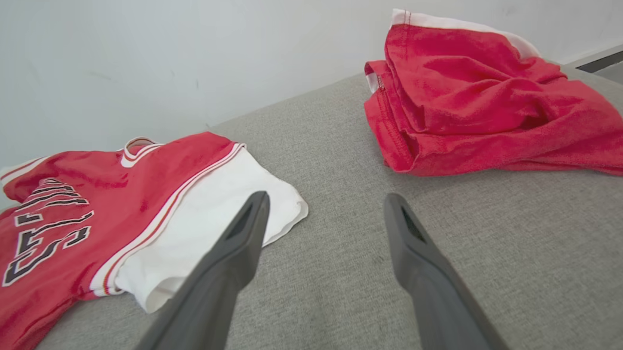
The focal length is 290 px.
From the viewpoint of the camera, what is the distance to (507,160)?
0.175m

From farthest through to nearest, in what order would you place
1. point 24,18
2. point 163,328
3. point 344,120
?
point 24,18 → point 344,120 → point 163,328

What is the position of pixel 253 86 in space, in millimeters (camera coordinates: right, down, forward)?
(-127, -191, 651)

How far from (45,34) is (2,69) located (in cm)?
11.5

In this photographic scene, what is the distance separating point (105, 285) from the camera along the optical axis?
198 millimetres

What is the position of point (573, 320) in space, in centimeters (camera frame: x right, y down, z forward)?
(11.6, 6.4, 11.9)

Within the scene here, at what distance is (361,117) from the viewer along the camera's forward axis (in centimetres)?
29.1

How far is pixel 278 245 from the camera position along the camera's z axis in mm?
197

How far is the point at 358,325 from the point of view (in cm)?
14.5

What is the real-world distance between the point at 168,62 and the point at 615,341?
0.704m

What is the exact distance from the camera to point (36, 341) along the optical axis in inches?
7.69

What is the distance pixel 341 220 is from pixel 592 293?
0.135 metres

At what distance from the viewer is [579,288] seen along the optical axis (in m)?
0.128

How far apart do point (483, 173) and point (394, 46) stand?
0.449 feet

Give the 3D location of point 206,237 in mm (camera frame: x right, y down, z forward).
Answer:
(-75, 44, 213)

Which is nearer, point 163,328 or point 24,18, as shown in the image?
point 163,328

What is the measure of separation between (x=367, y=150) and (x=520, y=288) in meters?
0.146

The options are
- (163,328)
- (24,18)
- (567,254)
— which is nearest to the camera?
(163,328)

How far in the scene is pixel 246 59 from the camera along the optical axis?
61.9 cm

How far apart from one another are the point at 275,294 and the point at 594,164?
208 mm

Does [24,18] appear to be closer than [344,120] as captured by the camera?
No

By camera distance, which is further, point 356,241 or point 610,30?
point 610,30

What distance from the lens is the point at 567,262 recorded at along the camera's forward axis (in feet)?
0.453
